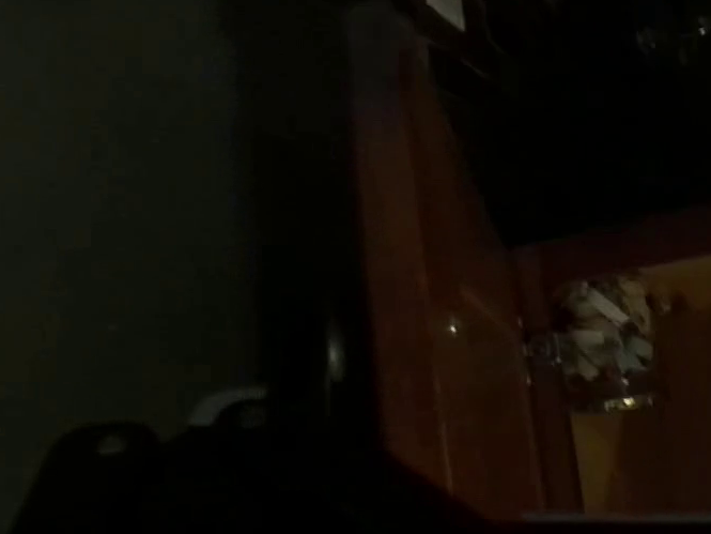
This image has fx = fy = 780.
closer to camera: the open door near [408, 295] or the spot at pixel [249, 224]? open door near [408, 295]
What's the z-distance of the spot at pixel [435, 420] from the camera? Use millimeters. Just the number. 208
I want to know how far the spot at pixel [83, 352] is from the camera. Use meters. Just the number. 0.380
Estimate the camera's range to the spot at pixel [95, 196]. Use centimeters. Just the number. 40.3
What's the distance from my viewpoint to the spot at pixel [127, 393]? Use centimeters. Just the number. 39.5
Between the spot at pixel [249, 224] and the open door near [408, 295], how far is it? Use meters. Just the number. 0.289
